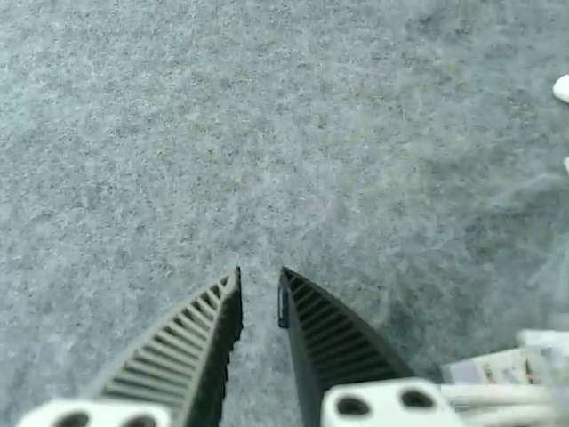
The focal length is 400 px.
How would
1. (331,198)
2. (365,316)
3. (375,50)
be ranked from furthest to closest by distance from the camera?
(375,50)
(331,198)
(365,316)

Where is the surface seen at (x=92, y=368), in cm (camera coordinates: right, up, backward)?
(-8.0, -6.4, -16.7)

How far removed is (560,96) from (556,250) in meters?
0.078

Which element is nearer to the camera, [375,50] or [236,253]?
[236,253]

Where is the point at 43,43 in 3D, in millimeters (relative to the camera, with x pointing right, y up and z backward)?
(-154, 111, -257)

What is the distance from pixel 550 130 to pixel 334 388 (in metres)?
0.169

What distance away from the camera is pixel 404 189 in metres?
0.181

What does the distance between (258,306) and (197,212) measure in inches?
2.14

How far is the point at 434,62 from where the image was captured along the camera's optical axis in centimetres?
21.0

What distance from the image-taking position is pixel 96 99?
0.753 feet

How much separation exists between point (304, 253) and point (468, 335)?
0.071 metres

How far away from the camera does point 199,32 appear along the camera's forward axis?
0.795ft

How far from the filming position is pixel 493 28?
21.6 centimetres

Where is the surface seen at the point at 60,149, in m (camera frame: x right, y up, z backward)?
(-0.120, 0.036, -0.217)

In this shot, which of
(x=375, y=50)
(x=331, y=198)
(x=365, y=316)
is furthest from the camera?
(x=375, y=50)

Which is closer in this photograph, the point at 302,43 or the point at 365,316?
the point at 365,316

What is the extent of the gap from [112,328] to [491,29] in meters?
0.241

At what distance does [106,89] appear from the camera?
232 millimetres

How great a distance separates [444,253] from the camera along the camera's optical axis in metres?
0.166

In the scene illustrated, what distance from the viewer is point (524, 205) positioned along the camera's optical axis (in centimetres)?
16.9

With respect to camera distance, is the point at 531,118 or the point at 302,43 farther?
the point at 302,43

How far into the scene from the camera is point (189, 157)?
0.667ft

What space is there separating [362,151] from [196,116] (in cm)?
9.0
